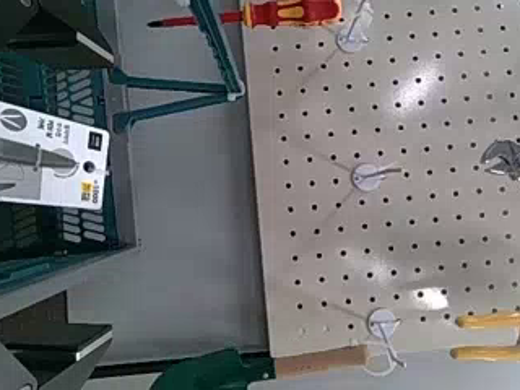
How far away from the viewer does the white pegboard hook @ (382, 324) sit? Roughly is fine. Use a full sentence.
From the lens, the white pegboard hook @ (382, 324) is about 415 mm away.

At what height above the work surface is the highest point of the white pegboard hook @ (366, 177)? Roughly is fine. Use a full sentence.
The top of the white pegboard hook @ (366, 177) is 32 mm above the work surface.

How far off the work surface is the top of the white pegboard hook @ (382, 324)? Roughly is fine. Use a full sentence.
Measured up from the work surface, the highest point of the white pegboard hook @ (382, 324) is at 98 mm.

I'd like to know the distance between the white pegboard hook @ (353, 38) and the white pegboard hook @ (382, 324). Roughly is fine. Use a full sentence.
The real-world distance between the white pegboard hook @ (353, 38) and the white pegboard hook @ (382, 324) is approximately 352 mm.

